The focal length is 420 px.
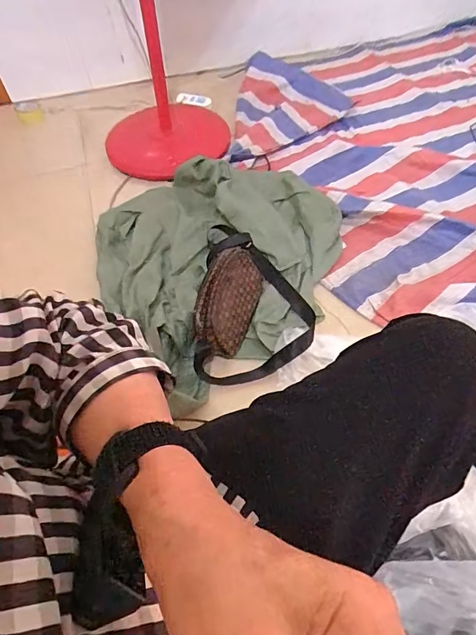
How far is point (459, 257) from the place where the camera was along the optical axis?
1029mm

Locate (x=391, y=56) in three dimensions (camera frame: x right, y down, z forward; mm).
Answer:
(636, -1081, 1689)

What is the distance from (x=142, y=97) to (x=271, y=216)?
1145 mm

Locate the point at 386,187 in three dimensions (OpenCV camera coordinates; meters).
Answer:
(0.436, -0.383, 1.208)

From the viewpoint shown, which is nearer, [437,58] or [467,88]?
[467,88]

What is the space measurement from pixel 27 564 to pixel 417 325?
0.340m

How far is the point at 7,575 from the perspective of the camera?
6.77 inches

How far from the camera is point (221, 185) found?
3.653 ft

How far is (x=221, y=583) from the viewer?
5.38 inches

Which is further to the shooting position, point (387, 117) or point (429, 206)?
point (387, 117)

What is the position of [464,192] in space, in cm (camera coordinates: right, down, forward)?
(65.7, -36.3, 119.0)

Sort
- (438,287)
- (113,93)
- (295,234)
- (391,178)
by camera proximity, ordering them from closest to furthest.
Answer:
(438,287), (295,234), (391,178), (113,93)

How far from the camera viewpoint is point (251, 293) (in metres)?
0.931

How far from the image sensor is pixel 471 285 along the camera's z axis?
936 mm

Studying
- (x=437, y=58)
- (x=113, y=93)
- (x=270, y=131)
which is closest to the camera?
(x=270, y=131)

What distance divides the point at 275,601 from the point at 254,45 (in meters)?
2.053

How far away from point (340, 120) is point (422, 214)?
55.4 cm

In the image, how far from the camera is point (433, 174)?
1.211m

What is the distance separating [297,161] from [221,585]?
1321 millimetres

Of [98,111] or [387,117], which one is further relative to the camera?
[98,111]

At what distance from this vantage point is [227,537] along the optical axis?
152 millimetres

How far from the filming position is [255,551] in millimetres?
148

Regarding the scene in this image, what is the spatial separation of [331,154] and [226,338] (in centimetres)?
74.3
